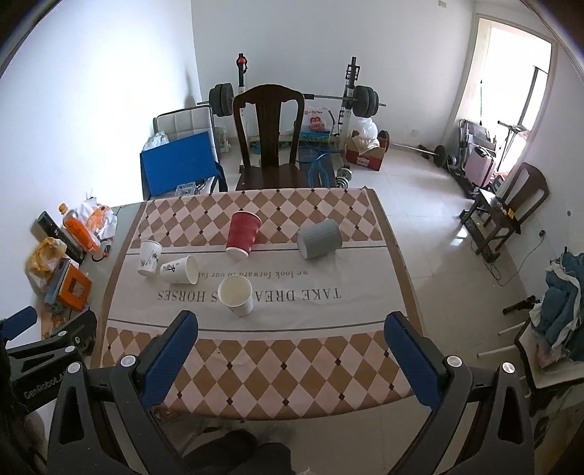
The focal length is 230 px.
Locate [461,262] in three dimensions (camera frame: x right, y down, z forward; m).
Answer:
(1.410, 0.115, 1.457)

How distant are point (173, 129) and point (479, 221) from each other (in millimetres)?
2882

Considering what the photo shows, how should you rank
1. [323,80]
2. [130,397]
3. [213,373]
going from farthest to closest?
1. [323,80]
2. [213,373]
3. [130,397]

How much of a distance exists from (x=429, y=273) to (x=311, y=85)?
2.025 m

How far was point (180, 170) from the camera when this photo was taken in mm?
1169

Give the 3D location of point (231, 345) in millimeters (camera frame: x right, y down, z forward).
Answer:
(-135, 222, 470)

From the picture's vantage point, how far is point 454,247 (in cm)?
154.3

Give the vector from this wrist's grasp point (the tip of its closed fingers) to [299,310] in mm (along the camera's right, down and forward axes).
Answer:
(21, 113, 396)

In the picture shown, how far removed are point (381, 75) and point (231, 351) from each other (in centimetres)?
260.5

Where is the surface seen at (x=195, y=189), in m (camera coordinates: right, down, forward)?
(-0.549, -0.339, 1.201)

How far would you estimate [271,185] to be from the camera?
1.310 m

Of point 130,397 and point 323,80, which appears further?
point 323,80

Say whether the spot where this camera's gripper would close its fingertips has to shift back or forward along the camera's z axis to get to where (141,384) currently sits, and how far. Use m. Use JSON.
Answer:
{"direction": "back", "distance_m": 0.071}

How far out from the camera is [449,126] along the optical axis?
2047 millimetres

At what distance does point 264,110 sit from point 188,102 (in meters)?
1.092

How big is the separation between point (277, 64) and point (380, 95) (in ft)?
3.732

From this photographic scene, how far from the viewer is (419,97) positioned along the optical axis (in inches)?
72.27

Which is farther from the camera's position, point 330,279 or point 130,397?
point 330,279

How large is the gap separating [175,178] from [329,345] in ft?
3.998

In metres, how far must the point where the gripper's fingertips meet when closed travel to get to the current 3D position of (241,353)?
0.402

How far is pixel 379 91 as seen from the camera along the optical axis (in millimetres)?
1848

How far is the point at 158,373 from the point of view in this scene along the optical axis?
0.068 metres

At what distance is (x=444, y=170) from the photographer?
2273 mm

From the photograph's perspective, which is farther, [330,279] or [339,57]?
[339,57]

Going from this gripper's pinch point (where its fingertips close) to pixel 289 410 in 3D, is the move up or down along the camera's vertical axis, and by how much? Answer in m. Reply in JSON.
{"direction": "down", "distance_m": 0.306}

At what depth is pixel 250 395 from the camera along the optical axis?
40.3 centimetres

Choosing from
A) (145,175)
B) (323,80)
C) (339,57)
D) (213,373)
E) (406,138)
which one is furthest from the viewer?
(406,138)
